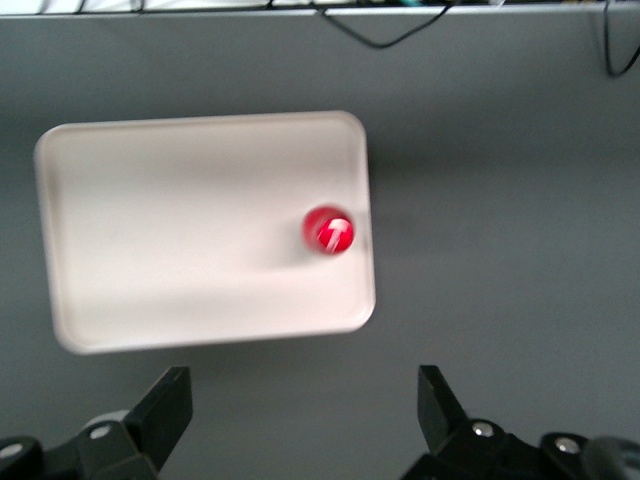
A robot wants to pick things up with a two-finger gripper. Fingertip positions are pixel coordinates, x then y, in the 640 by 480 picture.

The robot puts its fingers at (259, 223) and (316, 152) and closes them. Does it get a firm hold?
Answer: No

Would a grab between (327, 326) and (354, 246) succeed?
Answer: No

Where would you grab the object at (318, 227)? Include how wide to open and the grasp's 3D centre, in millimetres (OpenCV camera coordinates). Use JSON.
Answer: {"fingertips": [[315, 260], [345, 201]], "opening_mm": 65, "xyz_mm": [6, -9, 380]}

